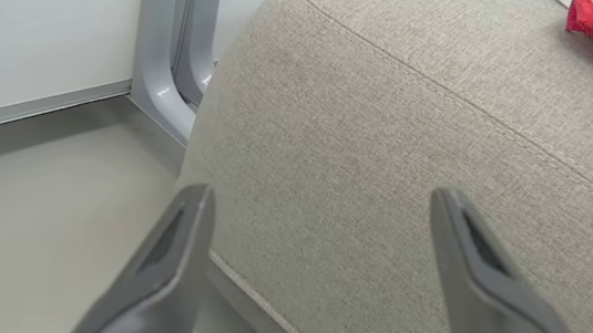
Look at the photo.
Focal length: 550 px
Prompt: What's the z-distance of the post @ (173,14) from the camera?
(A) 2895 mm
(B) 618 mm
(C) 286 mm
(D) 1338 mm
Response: (B)

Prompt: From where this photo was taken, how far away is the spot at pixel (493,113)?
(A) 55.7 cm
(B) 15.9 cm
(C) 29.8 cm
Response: (C)

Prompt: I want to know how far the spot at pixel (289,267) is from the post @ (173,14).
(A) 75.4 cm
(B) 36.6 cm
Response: (B)

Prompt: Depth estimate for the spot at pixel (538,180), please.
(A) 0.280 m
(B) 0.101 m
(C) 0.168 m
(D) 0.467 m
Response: (A)

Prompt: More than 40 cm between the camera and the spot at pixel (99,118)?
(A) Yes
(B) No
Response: (A)

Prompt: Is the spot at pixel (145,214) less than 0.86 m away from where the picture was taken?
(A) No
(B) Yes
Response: (B)

